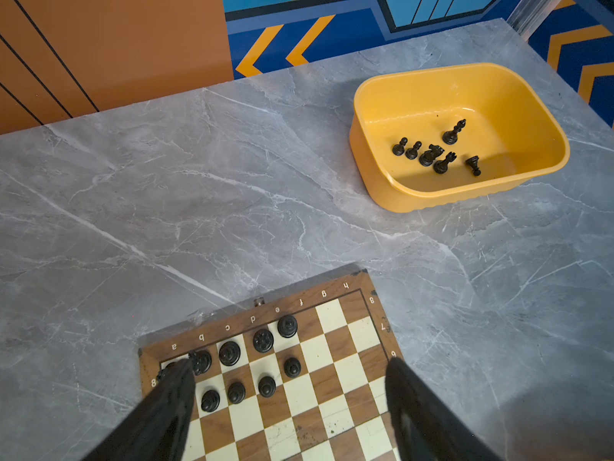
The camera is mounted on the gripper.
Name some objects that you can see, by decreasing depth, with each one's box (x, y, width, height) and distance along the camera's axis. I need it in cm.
1. yellow plastic bin: [350, 63, 220, 149], 37.1 cm
2. black chess piece: [442, 119, 24, 26], 36.5 cm
3. black chess piece: [419, 144, 25, 22], 34.5 cm
4. black chess piece: [277, 315, 21, 23], 25.2 cm
5. black chess piece: [253, 328, 21, 25], 24.7 cm
6. wooden chessboard: [140, 270, 262, 191], 24.3 cm
7. black chess piece: [284, 357, 18, 21], 24.0 cm
8. black chess piece: [219, 341, 22, 25], 23.7 cm
9. black chess piece: [258, 376, 18, 22], 23.2 cm
10. black chess piece: [227, 381, 19, 24], 22.9 cm
11. black chess piece: [201, 389, 19, 24], 22.5 cm

